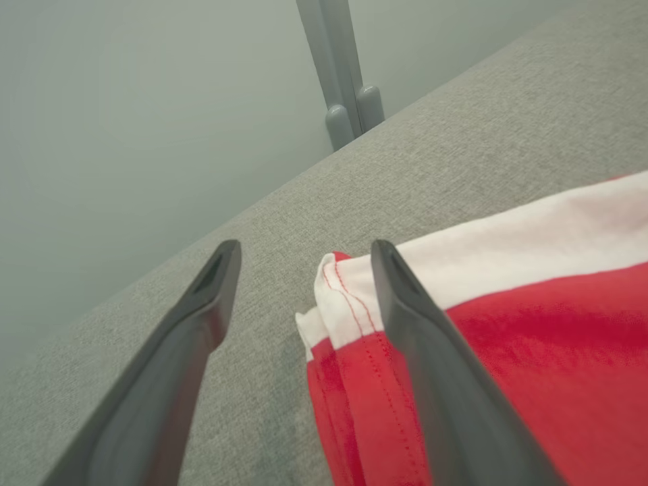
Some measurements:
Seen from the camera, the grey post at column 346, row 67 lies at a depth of 19.5 in.
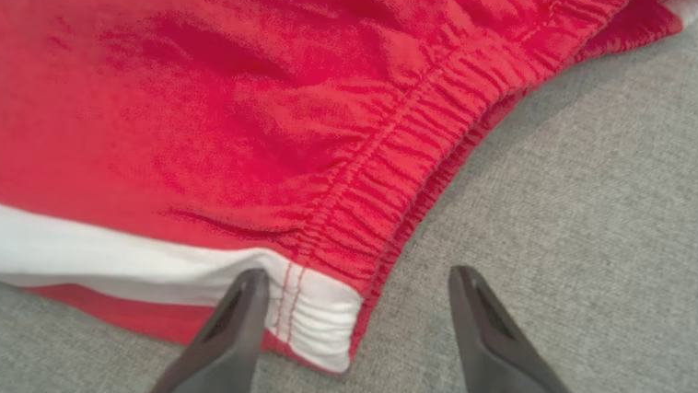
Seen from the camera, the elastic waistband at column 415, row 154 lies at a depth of 4.3 in.
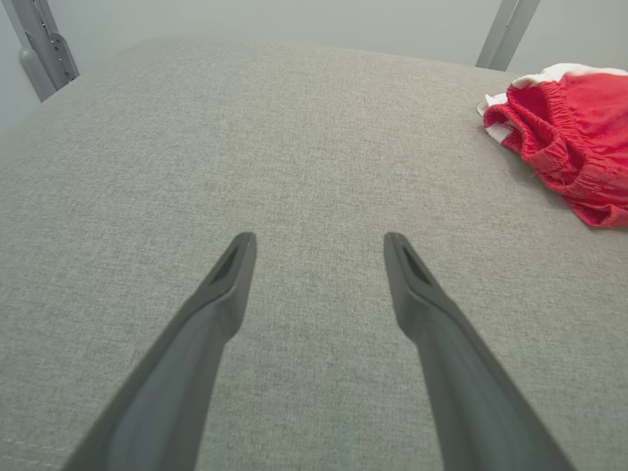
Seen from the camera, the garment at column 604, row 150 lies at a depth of 8.5 in.
